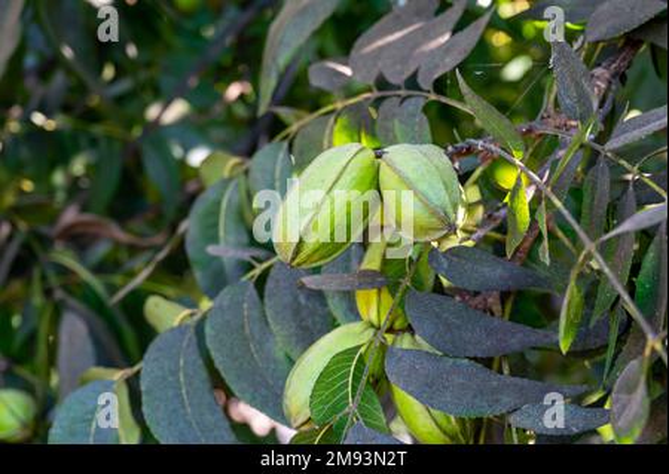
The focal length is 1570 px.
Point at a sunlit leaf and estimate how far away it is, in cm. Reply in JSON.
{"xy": [180, 393], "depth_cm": 65.7}
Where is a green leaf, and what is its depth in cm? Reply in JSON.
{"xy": [464, 385], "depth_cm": 55.8}
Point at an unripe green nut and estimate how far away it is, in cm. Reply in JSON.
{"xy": [327, 211], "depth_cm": 54.9}
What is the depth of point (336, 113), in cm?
69.6
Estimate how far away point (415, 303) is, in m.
0.58
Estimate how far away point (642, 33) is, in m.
0.66
